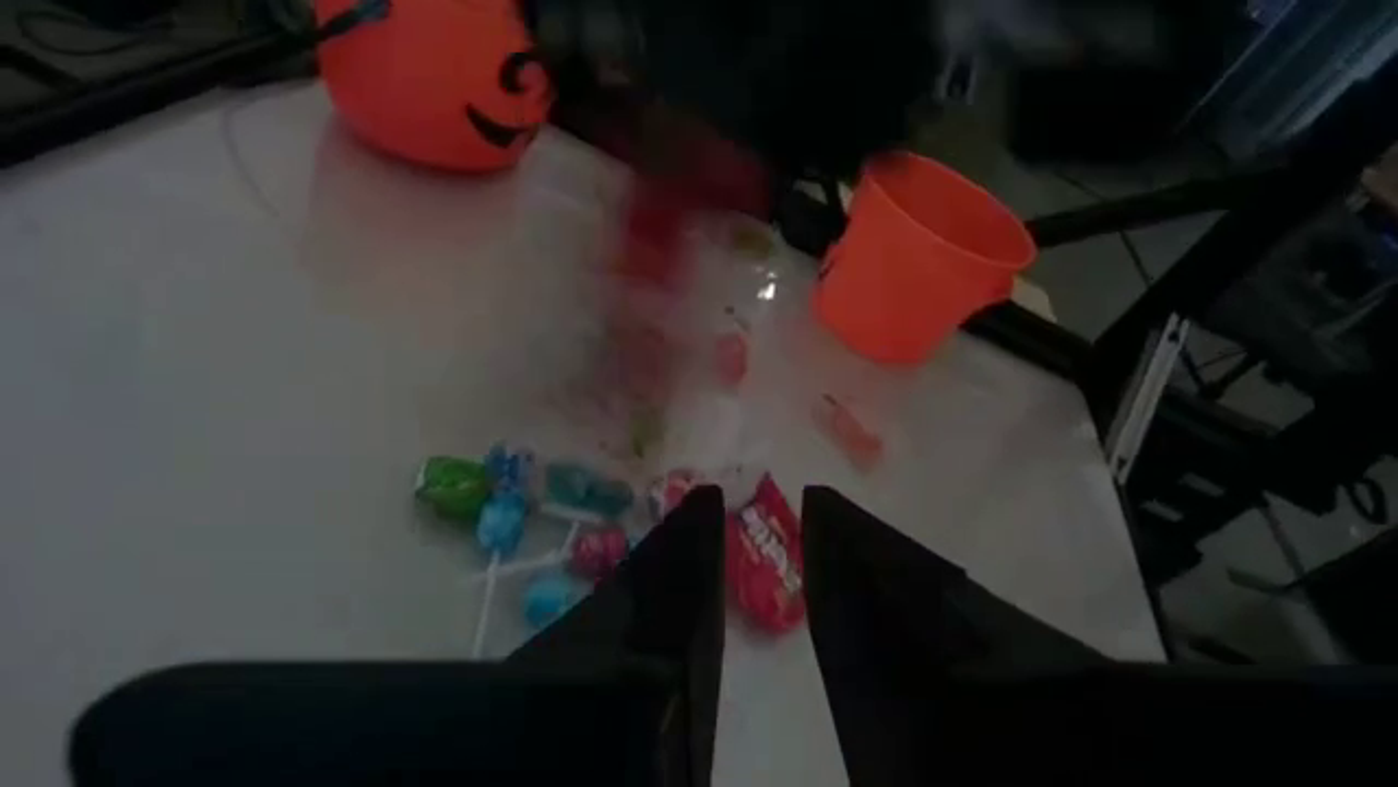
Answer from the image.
<question>Using the camera axes x right, y down, z forward, what are the x, y, z coordinates of the green candy in centimetres?</question>
<answer>(-11.1, 3.6, 31.5)</answer>
<question>What are the camera-frame x, y, z coordinates of the red packet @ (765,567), in centimetres? The axes are x right, y down, z forward.</question>
<answer>(3.1, 8.5, 35.9)</answer>
